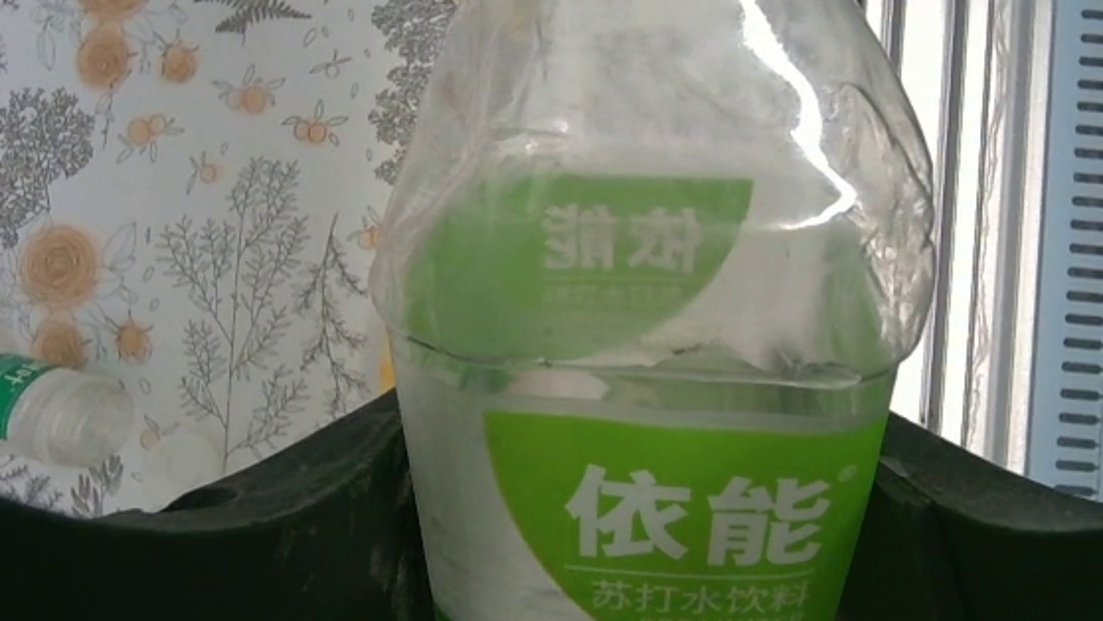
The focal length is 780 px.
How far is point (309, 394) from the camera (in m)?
0.372
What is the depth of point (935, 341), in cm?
35.8
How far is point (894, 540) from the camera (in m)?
0.075
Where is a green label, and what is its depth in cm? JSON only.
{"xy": [704, 542], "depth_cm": 7.6}
